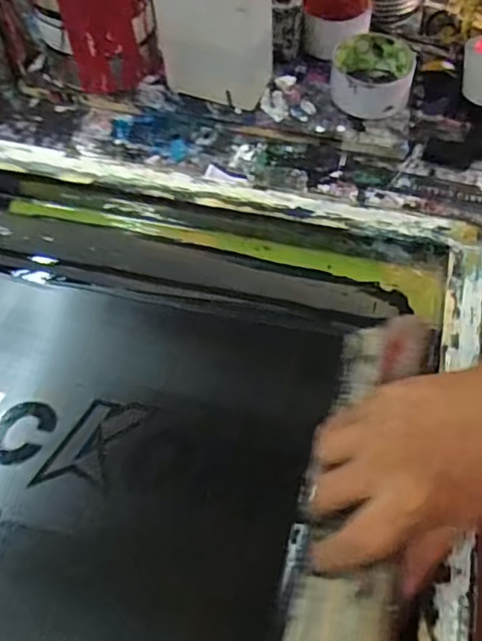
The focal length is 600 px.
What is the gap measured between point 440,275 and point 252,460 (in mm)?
209

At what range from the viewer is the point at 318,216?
1.613ft

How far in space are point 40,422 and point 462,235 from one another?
0.348 metres

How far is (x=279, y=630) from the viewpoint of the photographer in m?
0.398

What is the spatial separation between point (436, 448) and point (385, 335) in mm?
111

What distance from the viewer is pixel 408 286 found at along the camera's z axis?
495mm

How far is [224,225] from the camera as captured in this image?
0.525 m

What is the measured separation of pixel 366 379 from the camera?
16.51 inches

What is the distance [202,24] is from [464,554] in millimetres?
462

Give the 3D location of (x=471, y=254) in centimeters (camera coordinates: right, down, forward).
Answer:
(18.5, -5.2, 45.8)

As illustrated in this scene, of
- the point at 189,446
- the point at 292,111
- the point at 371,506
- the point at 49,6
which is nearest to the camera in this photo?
the point at 371,506

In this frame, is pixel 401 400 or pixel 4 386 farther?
pixel 4 386

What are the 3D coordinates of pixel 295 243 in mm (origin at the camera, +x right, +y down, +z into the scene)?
(47, -68, 514)

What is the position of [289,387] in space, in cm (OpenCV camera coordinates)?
(3.9, 4.9, 47.2)

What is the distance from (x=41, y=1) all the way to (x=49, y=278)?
0.824 ft

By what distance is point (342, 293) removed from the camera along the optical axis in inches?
19.67

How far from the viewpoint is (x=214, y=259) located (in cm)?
52.3

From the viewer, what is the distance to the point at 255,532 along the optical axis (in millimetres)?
433

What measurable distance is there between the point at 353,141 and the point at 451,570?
38.0 cm

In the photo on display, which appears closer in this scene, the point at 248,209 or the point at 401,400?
the point at 401,400

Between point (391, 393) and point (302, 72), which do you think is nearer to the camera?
point (391, 393)

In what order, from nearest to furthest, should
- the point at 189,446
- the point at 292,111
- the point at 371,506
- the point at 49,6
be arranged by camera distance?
1. the point at 371,506
2. the point at 189,446
3. the point at 49,6
4. the point at 292,111

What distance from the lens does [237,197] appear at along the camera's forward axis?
50.1cm
